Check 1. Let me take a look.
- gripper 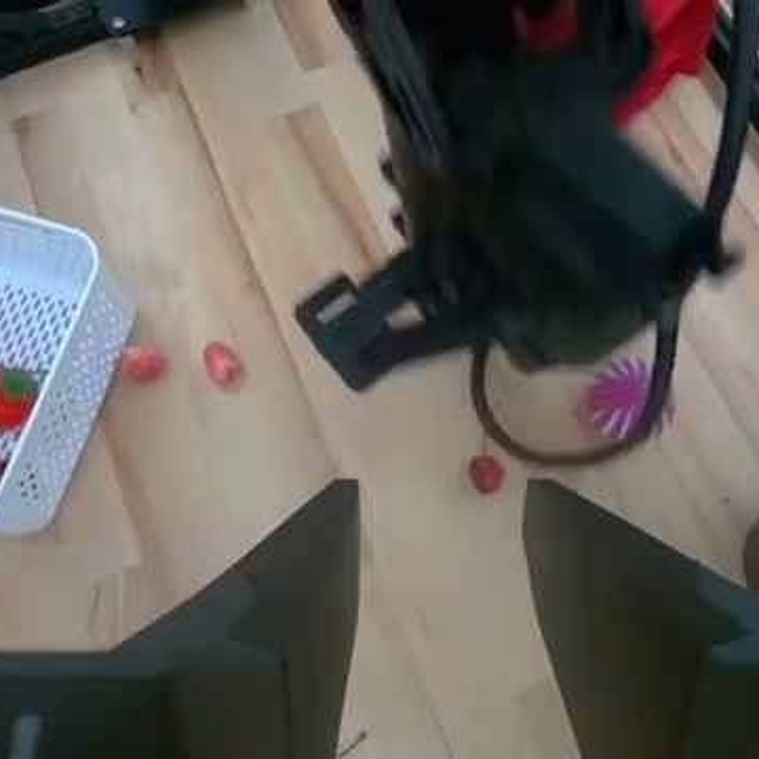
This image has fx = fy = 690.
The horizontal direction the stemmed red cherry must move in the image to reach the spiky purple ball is right.
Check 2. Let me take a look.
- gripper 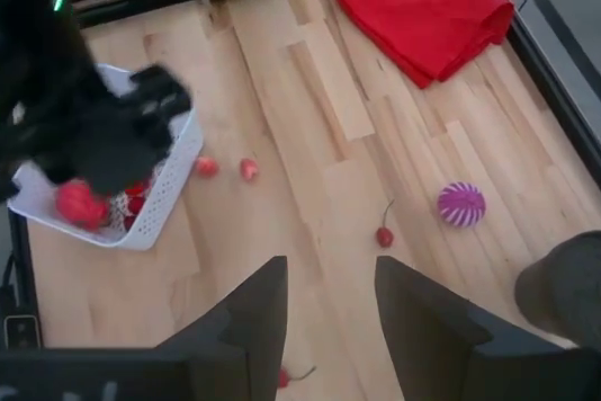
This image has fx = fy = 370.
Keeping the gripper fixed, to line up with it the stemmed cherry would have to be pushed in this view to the left.
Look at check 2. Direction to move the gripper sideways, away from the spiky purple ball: left.
